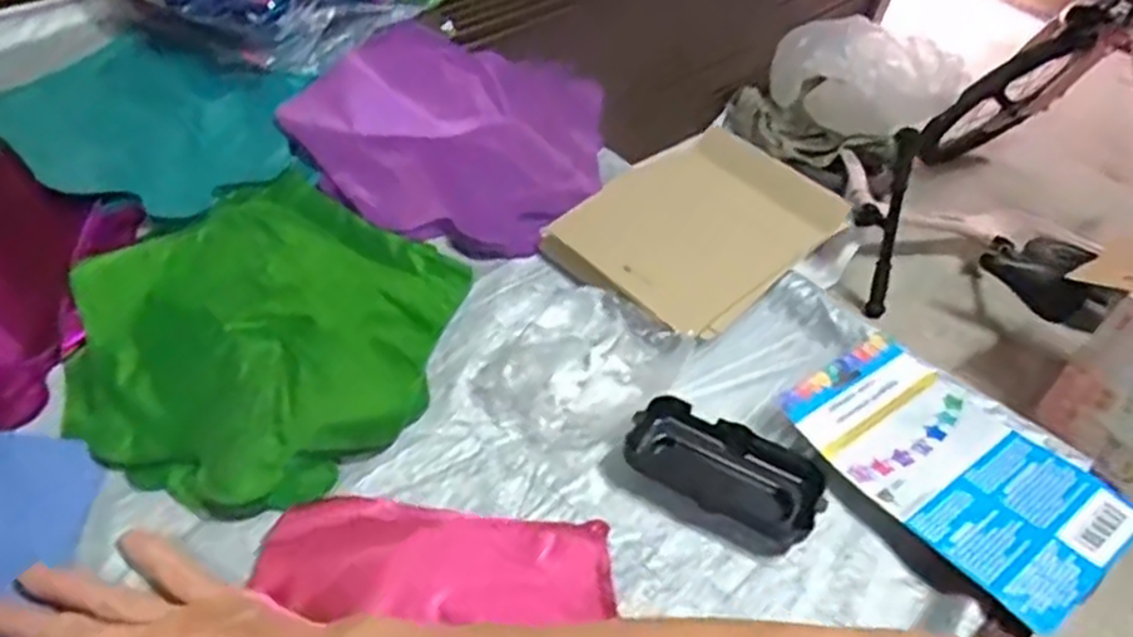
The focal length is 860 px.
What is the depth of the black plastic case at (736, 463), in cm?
48.5
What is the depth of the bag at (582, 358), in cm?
52.8
